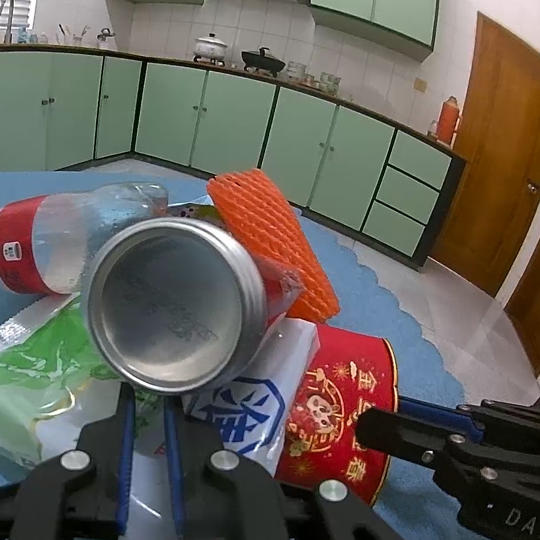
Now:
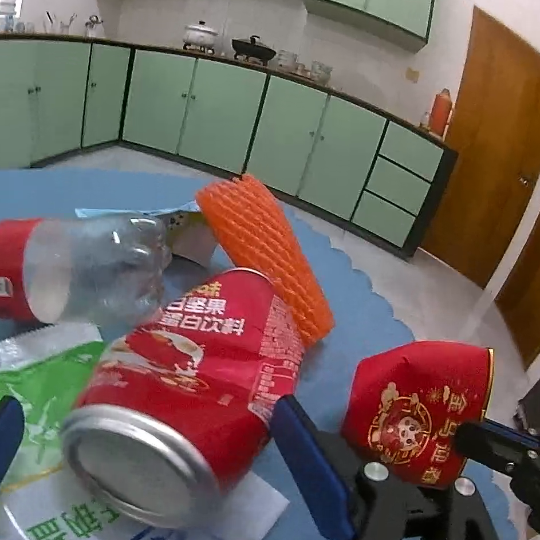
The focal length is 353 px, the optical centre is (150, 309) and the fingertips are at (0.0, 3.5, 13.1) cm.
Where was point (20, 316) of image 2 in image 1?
[31, 284]
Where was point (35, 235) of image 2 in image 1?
[45, 204]
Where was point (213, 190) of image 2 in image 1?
[224, 180]
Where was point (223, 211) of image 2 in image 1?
[233, 197]
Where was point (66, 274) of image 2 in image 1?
[78, 247]
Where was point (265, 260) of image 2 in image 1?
[274, 241]
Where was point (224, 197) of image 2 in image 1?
[233, 185]
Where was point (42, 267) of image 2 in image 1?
[52, 236]
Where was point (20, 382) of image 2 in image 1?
[32, 348]
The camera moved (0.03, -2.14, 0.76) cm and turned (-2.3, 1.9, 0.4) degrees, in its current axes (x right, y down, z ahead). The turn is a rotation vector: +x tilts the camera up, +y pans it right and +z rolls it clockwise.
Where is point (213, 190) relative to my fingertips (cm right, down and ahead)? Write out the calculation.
Match in image 1: (224, 180)
Lens distortion: too large to triangulate
Depth ≈ 22.3 cm
Right of the camera ≈ 4.3 cm
Down from the camera ≈ -7.9 cm
Offset = (right, down, depth) - fingertips = (4.3, -7.9, 22.3) - (0.0, 3.5, 13.1) = (4.3, -11.4, 9.2) cm
Between the fingers? no
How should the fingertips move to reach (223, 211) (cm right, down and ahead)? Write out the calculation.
Match in image 1: (233, 197)
Lens distortion: too large to triangulate
Depth ≈ 21.9 cm
Right of the camera ≈ 4.8 cm
Down from the camera ≈ -6.4 cm
Offset = (right, down, depth) - fingertips = (4.8, -6.4, 21.9) - (0.0, 3.5, 13.1) = (4.8, -9.9, 8.8) cm
Between the fingers? no
